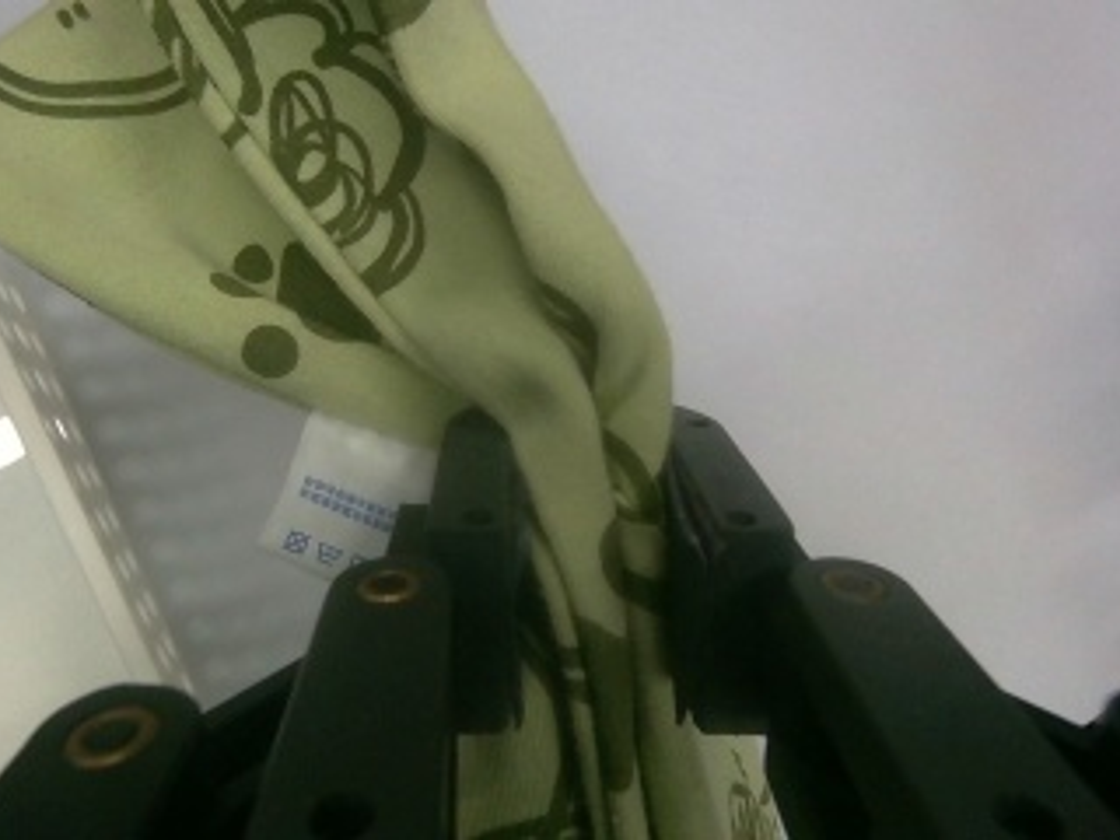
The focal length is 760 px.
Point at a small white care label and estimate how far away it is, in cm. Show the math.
Location: (341, 509)
Edges: (320, 579), (375, 435)
Size in pixels = √((375 - 320)² + (579 - 435)²) = 154 px
Real size ≈ 2.4 cm
Depth = focal length · real size / size in pixels = 760 · 2.4 / 154 = 11.8 cm
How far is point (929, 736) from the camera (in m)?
0.053
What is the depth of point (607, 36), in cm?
29.2
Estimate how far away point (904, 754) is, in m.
0.052
